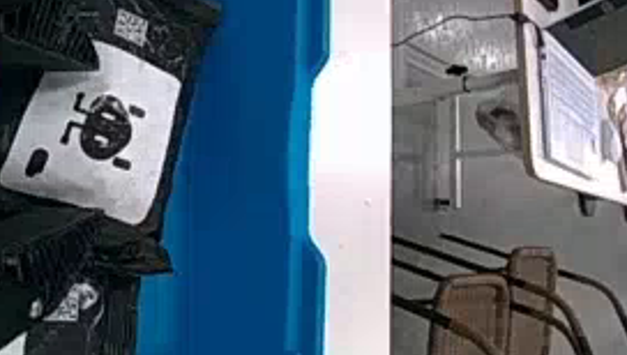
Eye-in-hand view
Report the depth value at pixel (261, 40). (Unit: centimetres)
About 23.4 cm from the camera.
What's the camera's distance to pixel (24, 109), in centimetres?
Maybe 17.5 cm.
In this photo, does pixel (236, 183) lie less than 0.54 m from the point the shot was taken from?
yes
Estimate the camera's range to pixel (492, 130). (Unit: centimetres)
It's about 139.4 cm away.
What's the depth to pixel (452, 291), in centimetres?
About 123.5 cm.
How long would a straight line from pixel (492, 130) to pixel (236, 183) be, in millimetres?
Straight line: 1273 mm.
